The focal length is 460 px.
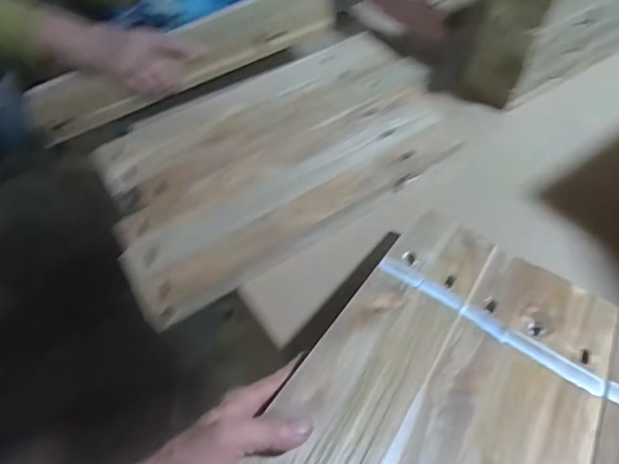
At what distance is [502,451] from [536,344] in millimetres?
118

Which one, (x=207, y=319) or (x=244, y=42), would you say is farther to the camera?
(x=207, y=319)

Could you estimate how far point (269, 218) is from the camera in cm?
55.9

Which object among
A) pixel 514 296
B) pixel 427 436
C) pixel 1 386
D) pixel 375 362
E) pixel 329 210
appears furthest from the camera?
pixel 1 386

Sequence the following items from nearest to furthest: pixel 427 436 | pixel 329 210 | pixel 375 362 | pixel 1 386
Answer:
pixel 427 436, pixel 375 362, pixel 329 210, pixel 1 386

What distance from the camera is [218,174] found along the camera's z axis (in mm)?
582

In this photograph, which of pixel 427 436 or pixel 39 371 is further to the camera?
pixel 39 371

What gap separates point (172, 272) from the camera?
515mm

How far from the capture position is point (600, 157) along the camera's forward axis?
556 millimetres

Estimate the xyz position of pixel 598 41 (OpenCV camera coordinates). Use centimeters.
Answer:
(42.7, -28.1, 67.2)

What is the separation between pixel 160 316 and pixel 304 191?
0.742ft

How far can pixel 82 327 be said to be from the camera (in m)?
1.523

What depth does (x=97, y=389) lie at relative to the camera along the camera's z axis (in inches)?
59.75

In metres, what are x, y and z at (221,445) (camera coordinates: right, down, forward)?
(-0.059, 0.143, 0.305)

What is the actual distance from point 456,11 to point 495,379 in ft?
1.833

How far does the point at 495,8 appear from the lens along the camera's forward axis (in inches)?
24.62

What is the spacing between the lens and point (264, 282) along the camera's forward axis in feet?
1.767

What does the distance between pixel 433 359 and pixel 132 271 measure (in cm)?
33.5

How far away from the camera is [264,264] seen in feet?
1.787

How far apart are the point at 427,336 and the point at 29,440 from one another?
57.76 inches

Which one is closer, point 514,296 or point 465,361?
point 465,361

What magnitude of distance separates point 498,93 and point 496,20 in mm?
98

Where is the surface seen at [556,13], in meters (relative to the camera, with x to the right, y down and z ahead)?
(0.310, -0.274, 0.572)
